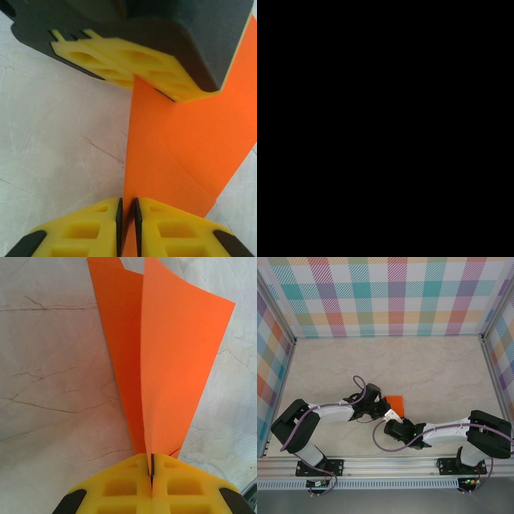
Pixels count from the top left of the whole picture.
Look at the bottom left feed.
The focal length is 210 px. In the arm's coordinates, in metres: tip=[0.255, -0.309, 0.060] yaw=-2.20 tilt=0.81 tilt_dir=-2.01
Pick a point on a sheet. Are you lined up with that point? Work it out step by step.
Sheet: at (174, 353)
Spot straight below the gripper: (98, 431)
Offset right in the picture ≈ 0.060 m
Offset up in the picture ≈ 0.039 m
Picture right, in the arm's axes = (cos(yaw), sin(yaw)) = (cos(-2.20), sin(-2.20)) = (-0.589, -0.808)
Picture up, in the arm's axes = (-sin(yaw), cos(yaw)) = (0.808, -0.589)
Move = offset right * picture right + offset up * picture up = 0.060 * (-0.589, -0.808) + 0.039 * (0.808, -0.589) = (-0.004, -0.071) m
Goal = tip + move = (0.255, -0.309) + (-0.004, -0.071) = (0.251, -0.380) m
Distance to move = sqrt((-0.004)^2 + (-0.071)^2) = 0.071 m
Lined up (within 0.02 m)? 0.071 >= 0.02, so no
